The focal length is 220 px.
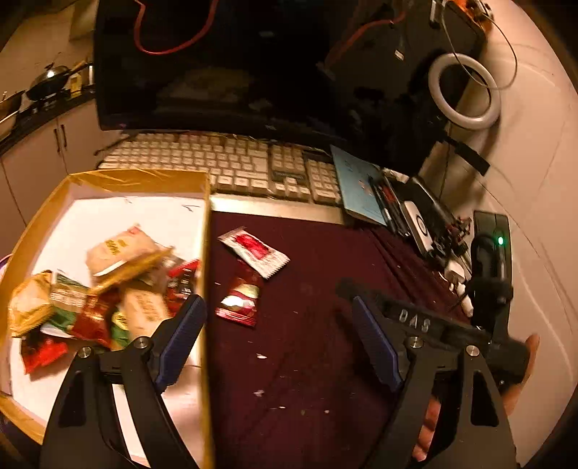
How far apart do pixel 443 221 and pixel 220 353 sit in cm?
37.8

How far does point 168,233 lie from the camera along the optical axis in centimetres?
23.4

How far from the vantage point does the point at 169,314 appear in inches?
5.96

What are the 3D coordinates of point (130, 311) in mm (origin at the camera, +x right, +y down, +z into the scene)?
(-105, 53, 126)

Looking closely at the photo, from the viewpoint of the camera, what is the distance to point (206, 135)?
355 mm

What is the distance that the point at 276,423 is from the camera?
0.413ft

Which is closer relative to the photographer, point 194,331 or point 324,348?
point 194,331

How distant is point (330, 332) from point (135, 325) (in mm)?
169

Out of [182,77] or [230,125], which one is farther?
[230,125]

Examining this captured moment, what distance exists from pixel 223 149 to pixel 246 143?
0.05m

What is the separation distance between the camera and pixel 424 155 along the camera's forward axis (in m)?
0.40

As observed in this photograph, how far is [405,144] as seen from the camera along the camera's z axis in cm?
38.5

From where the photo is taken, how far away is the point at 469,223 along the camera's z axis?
0.867 feet

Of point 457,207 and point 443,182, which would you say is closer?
point 457,207

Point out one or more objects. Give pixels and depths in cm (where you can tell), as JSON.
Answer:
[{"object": "white-and-red sachet", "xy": [253, 250], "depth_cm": 23.6}, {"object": "yellow-edged box", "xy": [206, 231]}, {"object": "keyboard", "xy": [224, 162], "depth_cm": 32.4}, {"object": "red packet", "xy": [240, 299], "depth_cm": 19.3}]

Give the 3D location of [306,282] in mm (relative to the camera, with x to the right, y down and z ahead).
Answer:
(30, 50, 235)

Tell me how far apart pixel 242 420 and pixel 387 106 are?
48.6cm

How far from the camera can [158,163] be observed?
0.956ft
